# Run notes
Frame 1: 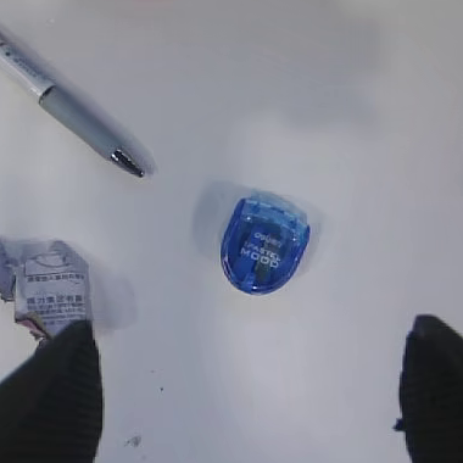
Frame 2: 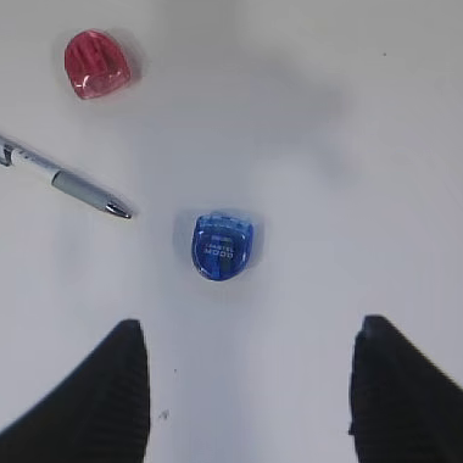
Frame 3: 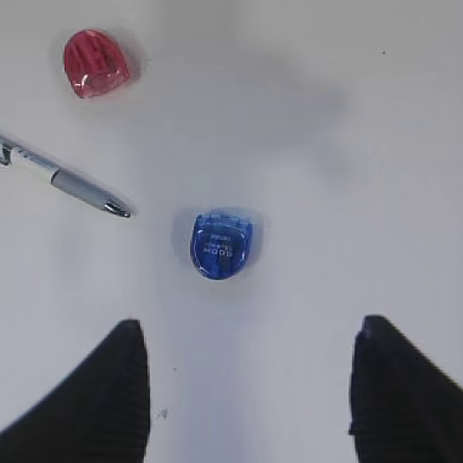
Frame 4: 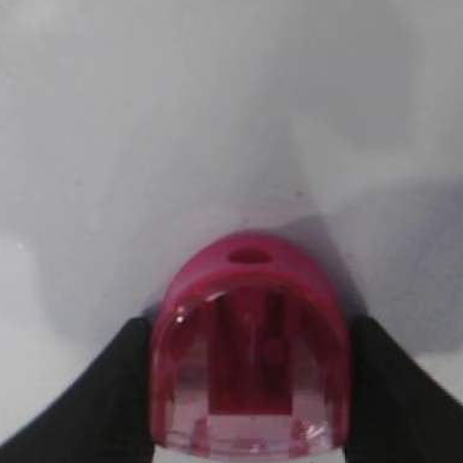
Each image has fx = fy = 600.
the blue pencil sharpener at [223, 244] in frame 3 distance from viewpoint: 37.1 cm.
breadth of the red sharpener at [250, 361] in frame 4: 3.4 cm.
